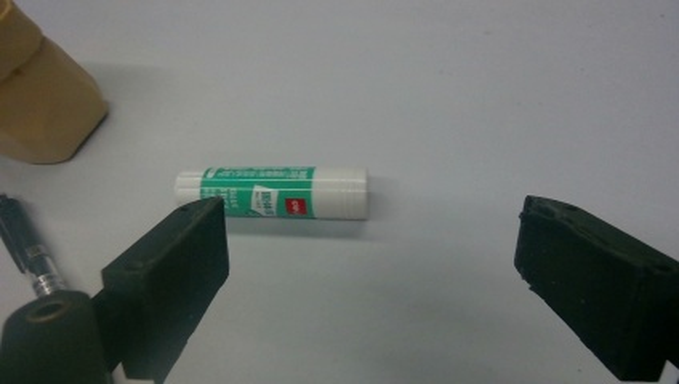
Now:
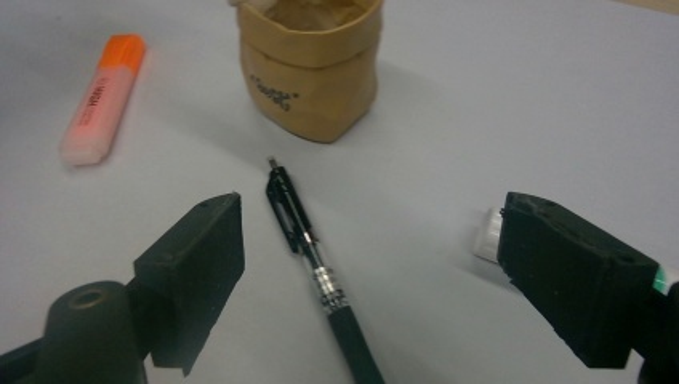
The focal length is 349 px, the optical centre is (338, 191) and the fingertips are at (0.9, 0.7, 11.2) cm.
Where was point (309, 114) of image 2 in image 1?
[16, 140]
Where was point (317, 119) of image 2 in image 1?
[28, 143]
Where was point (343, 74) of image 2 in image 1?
[13, 93]
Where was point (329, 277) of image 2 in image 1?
[47, 283]
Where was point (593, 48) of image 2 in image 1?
out of view
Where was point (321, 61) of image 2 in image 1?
out of view
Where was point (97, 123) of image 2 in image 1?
out of view
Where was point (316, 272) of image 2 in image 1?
[36, 281]
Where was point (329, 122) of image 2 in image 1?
[43, 142]
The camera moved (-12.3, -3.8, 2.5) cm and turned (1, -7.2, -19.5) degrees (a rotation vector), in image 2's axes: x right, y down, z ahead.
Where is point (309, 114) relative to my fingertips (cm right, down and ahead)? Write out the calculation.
Match in image 1: (16, 140)
Lens distortion: small
With the camera's turn undone = (16, 140) rotated by (-1, 7.2, 19.5) degrees = (119, 63)
Disparity in x = 119 - 309 = -190 px
Pixels from centre = 119 - 338 = -219 px
Depth = (focal length * move right - pixels from centre * move ahead) / disparity = (349 * (-12.3) - (-219) * 2.5) / (-190) = (-4292.7 - (-547.5)) / (-190) = -3745.2 / (-190) = 19.7 cm
Right of the camera = (x - centre x) * depth / focal length = (309 - 338) * 19.7 / 349 = -1.6 cm
Down from the camera = (y - centre y) * depth / focal length = (114 - 191) * 19.7 / 349 = -4.3 cm
Offset = (right, down, depth) - fingertips = (-1.6, -4.3, 19.7) - (0.9, 0.7, 11.2) = (-2.5, -5.0, 8.5) cm
Between the fingers? no
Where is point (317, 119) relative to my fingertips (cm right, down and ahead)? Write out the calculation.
Match in image 1: (28, 143)
Lens distortion: small
With the camera's turn undone = (28, 143) rotated by (-1, 7.2, 19.5) degrees = (128, 69)
Disparity in x = 128 - 317 = -189 px
Pixels from centre = 128 - 338 = -210 px
Depth = (focal length * move right - pixels from centre * move ahead) / disparity = (349 * (-12.3) - (-210) * 2.5) / (-189) = (-4292.7 - (-525)) / (-189) = -3767.7 / (-189) = 19.9 cm
Right of the camera = (x - centre x) * depth / focal length = (317 - 338) * 19.9 / 349 = -1.2 cm
Down from the camera = (y - centre y) * depth / focal length = (119 - 191) * 19.9 / 349 = -4.1 cm
Offset = (right, down, depth) - fingertips = (-1.2, -4.1, 19.9) - (0.9, 0.7, 11.2) = (-2.1, -4.8, 8.7) cm
Between the fingers? no
